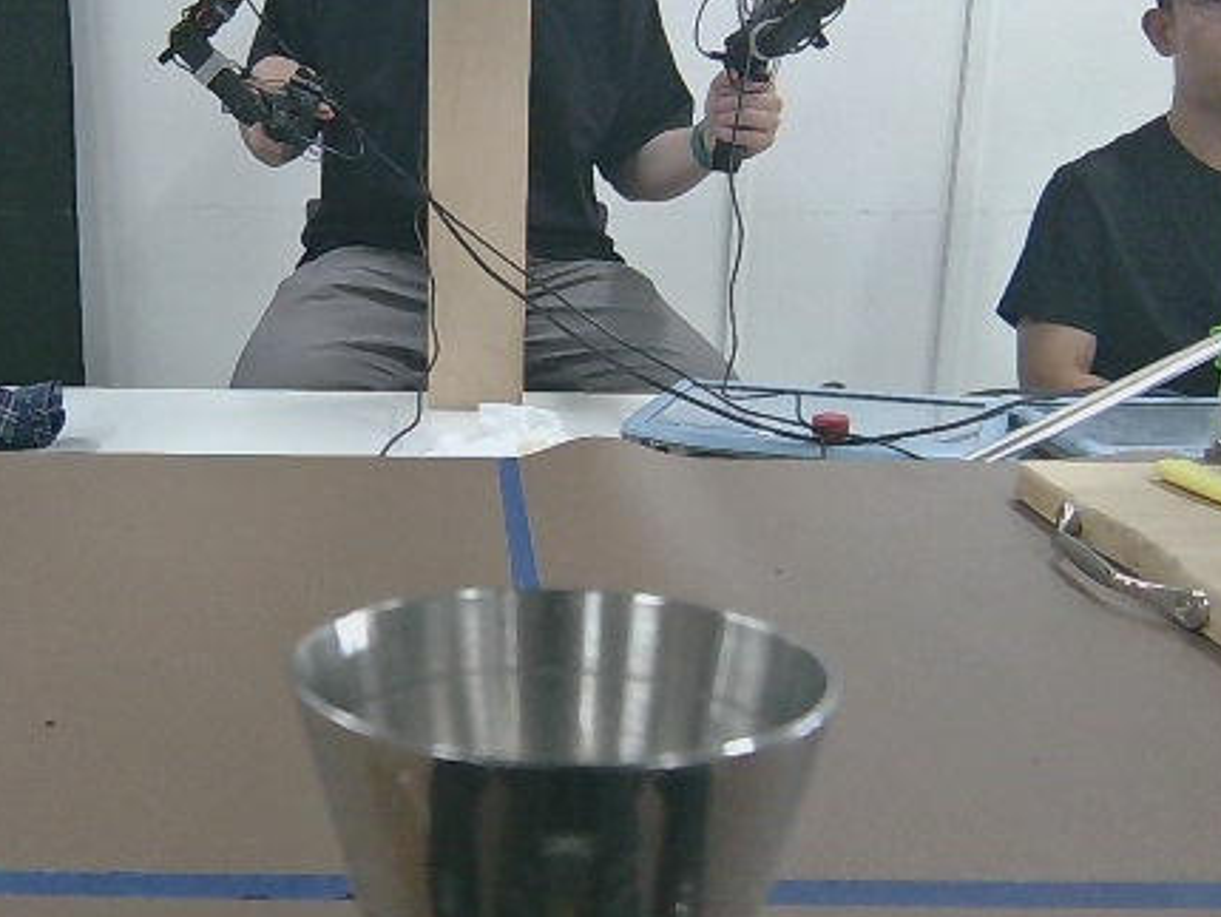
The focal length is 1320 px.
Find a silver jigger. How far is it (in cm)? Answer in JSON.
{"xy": [566, 773], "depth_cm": 13.6}
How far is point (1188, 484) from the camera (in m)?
0.566
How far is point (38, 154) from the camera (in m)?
2.384
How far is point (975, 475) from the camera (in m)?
0.665
